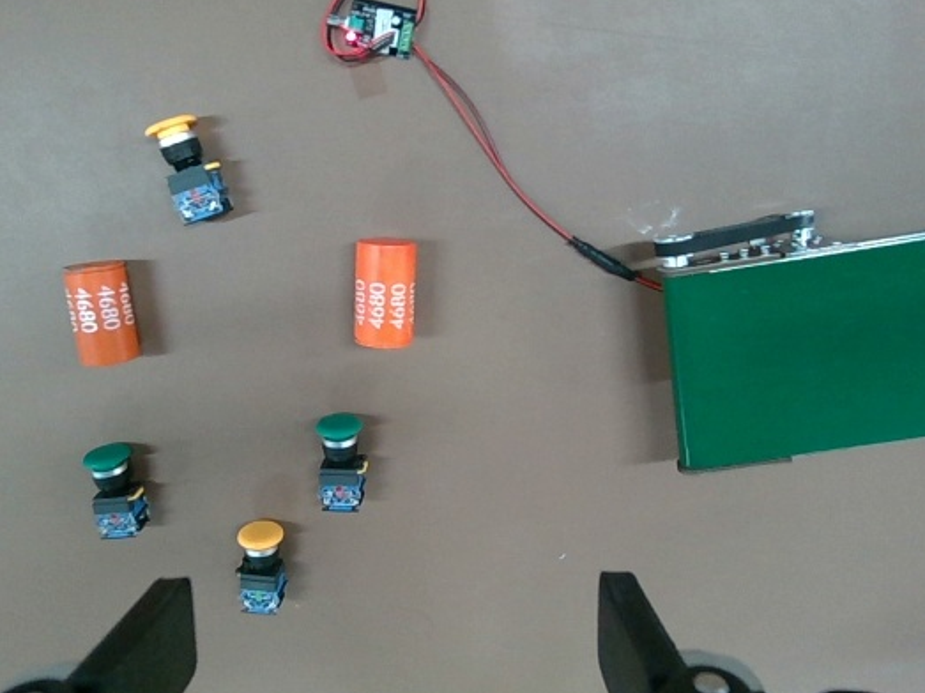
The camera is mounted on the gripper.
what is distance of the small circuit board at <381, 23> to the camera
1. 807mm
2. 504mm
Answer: 2
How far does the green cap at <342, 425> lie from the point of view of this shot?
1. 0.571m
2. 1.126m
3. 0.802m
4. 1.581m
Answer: 1
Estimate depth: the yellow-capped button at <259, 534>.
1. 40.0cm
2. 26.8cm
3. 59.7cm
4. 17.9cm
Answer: 3
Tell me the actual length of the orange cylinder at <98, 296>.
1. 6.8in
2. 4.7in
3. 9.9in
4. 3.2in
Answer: 4
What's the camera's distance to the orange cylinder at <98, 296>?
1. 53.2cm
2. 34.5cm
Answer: 1
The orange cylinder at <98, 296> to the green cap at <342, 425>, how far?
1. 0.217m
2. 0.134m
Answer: 1
